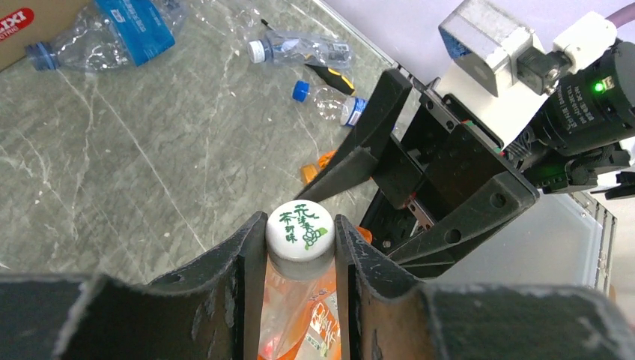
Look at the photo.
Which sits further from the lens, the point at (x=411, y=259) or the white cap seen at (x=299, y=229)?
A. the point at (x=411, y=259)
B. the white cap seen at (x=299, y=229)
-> A
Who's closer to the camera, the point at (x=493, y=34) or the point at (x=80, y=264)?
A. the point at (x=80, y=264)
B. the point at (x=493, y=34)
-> B
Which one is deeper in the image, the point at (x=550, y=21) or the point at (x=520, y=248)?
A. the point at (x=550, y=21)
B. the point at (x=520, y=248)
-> B
